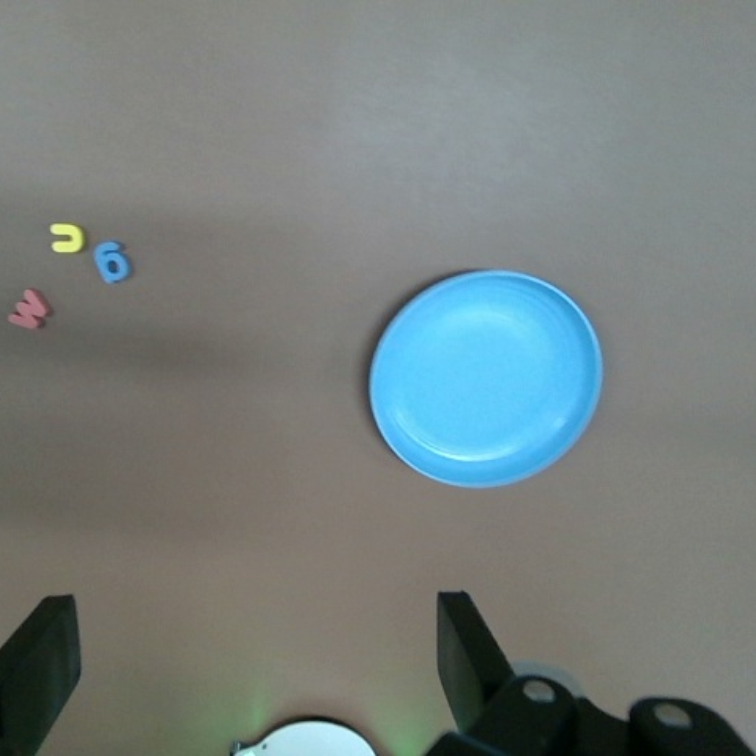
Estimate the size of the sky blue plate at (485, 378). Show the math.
True size ~ 20.0 cm
Edge pixels: (369, 379), (602, 379)
Apparent size = 602 - 369 = 233 px
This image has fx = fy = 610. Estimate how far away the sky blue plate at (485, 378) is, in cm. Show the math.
Depth = focal length * true size / apparent size = 610 * 20.0 / 233 = 52.4 cm
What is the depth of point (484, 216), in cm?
50.4
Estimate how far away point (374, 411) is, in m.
0.533
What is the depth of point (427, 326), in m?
0.528
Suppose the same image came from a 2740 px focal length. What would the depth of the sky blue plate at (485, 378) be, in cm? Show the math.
Depth = focal length * true size / apparent size = 2740 * 20.0 / 233 = 235.2 cm
